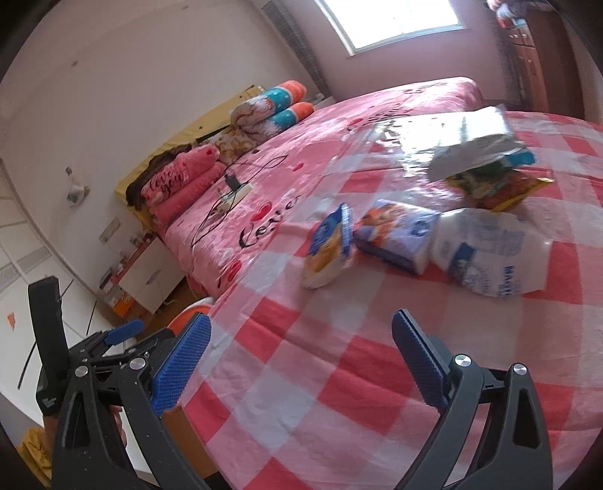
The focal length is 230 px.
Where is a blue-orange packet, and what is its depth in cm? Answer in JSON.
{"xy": [330, 245], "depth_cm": 19.1}
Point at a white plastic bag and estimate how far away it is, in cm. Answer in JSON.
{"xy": [490, 253], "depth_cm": 11.7}
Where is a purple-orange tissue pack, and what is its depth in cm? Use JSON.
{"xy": [396, 234], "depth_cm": 16.6}
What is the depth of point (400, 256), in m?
0.16
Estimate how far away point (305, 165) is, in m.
0.78
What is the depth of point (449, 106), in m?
0.59
